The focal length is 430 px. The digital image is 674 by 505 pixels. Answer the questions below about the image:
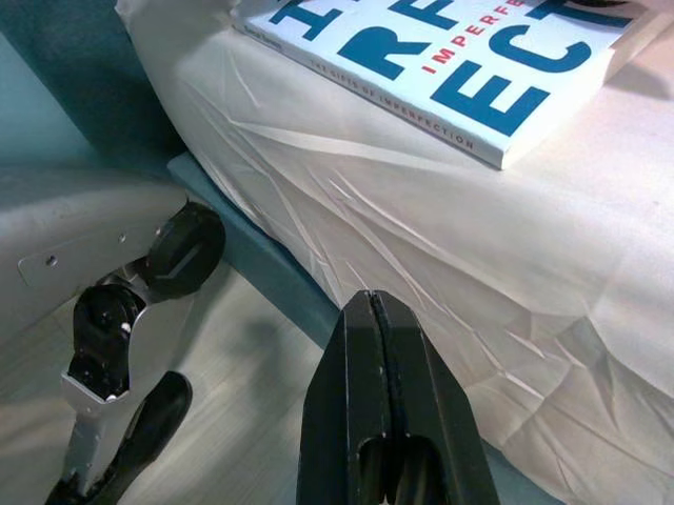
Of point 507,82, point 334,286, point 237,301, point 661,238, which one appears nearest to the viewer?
point 661,238

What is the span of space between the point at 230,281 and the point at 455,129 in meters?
0.573

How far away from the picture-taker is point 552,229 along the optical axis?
162mm

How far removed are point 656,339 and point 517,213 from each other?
2.61 inches

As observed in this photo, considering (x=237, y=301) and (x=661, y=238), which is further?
(x=237, y=301)

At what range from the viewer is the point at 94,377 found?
0.440m

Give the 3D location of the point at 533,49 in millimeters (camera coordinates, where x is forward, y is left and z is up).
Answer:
(183, -86, 85)

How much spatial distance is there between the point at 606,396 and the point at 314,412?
0.558 feet

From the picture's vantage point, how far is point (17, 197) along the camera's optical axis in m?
0.254

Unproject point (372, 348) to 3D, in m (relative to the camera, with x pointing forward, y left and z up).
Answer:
(0.080, -0.007, -0.019)

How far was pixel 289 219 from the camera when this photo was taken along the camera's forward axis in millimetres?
334

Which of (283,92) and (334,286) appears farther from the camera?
(334,286)

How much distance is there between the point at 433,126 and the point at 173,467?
56.8 cm

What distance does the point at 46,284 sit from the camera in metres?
0.276

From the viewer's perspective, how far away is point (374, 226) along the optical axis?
0.242 m

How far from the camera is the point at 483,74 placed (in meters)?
0.184

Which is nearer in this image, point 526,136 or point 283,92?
point 526,136

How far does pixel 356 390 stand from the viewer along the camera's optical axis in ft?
0.232

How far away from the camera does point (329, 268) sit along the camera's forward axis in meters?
0.329

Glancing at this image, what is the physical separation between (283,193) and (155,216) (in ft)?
0.398

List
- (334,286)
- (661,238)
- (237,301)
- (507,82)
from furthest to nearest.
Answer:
(237,301), (334,286), (507,82), (661,238)

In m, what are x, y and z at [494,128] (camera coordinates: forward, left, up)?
(0.170, -0.064, 0.047)

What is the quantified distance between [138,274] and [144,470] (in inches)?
12.86
